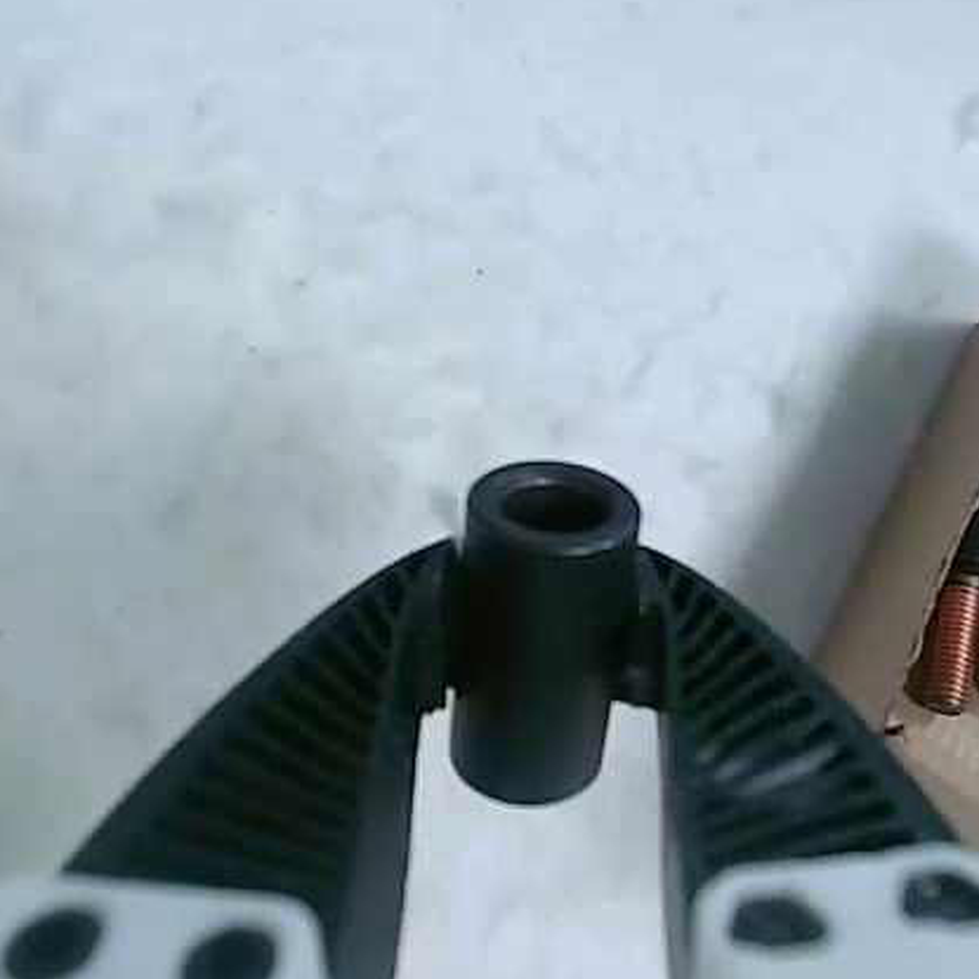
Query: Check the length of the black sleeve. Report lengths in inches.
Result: approx. 1.7 inches
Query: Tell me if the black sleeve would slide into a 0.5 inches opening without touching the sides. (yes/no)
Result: no
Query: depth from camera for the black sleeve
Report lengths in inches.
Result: approx. 4.8 inches
